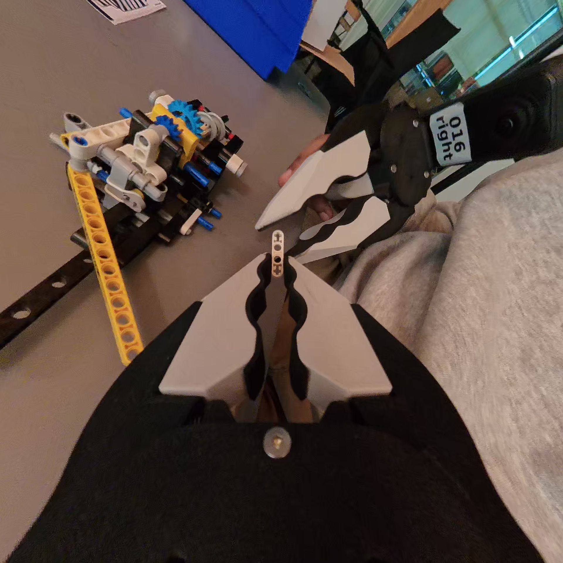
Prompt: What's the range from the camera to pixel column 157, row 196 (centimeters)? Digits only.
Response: 12.3

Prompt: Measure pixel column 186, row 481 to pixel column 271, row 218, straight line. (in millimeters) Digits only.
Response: 128

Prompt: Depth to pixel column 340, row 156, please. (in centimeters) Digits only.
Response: 15.8

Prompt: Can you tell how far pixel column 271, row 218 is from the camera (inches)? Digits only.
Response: 5.8

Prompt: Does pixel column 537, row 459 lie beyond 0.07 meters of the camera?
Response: yes

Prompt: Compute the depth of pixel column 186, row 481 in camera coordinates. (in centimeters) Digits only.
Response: 4.5

